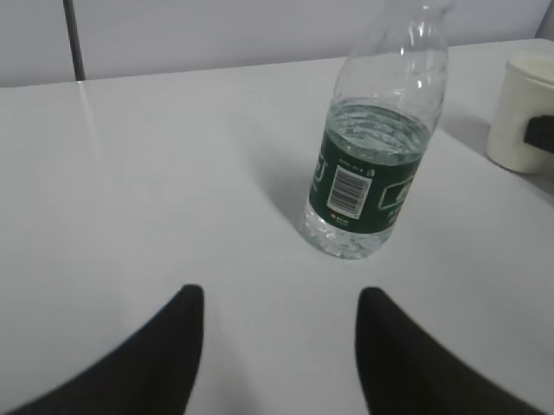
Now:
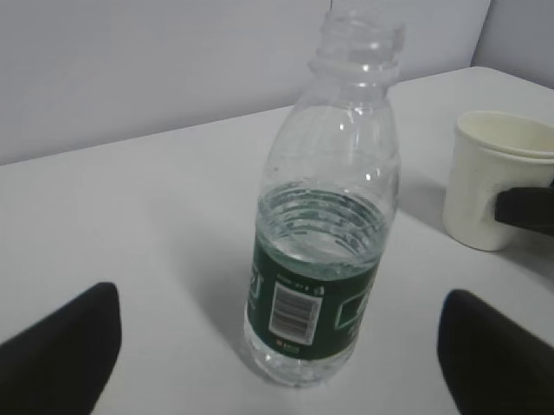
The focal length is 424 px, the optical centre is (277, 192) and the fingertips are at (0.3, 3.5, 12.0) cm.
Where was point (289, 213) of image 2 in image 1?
[354, 112]
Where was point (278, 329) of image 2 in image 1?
[334, 205]
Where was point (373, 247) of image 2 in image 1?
[417, 143]
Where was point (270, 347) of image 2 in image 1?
[325, 220]
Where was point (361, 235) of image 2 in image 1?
[408, 132]
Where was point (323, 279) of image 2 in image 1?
[374, 163]
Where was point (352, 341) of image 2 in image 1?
[390, 226]
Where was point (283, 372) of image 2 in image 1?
[332, 242]
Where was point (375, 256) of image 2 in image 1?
[418, 151]
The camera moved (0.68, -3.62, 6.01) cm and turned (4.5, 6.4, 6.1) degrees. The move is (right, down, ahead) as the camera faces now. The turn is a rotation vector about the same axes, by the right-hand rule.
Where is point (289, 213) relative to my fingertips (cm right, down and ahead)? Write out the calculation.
Same point in image 1: (354, 112)
Lens distortion: small
With the camera's turn undone = (354, 112) rotated by (-4.5, -6.4, -6.1) degrees = (298, 142)
Disparity in y = 142 - 213 = -71 px
Pixels from centre = 142 - 192 = -50 px
Depth = (focal length × move down - pixels from centre × move ahead) / disparity = (424 × (-3.62) - (-50) × 6.01) / (-71) = (-1534.88 - (-300.5)) / (-71) = -1234.38 / (-71) = 17.4 cm
Right of the camera = (x - centre x) × depth / focal length = (289 - 277) × 17.4 / 424 = 0.5 cm
Down from the camera = (y - centre y) × depth / focal length = (213 - 192) × 17.4 / 424 = 0.9 cm
From the fingertips = (right, down, depth) - fingertips = (0.5, 0.9, 17.4) - (0.3, 3.5, 12.0) = (0.2, -2.6, 5.4) cm
Is that point where the fingertips would close? no
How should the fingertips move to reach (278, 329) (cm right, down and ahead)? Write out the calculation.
Same point in image 1: (334, 205)
Lens distortion: small
With the camera's turn undone = (334, 205) rotated by (-4.5, -6.4, -6.1) degrees = (289, 235)
Disparity in y = 235 - 329 = -94 px
Pixels from centre = 235 - 192 = 43 px
Depth = (focal length × move down - pixels from centre × move ahead) / disparity = (424 × (-3.62) - 43 × 6.01) / (-94) = (-1534.88 - 258.43) / (-94) = -1793.31 / (-94) = 19.1 cm
Right of the camera = (x - centre x) × depth / focal length = (278 - 277) × 19.1 / 424 = 0.0 cm
Down from the camera = (y - centre y) × depth / focal length = (329 - 192) × 19.1 / 424 = 6.2 cm
From the fingertips = (right, down, depth) - fingertips = (0.0, 6.2, 19.1) - (0.3, 3.5, 12.0) = (-0.3, 2.7, 7.1) cm
Is that point where the fingertips would close? no
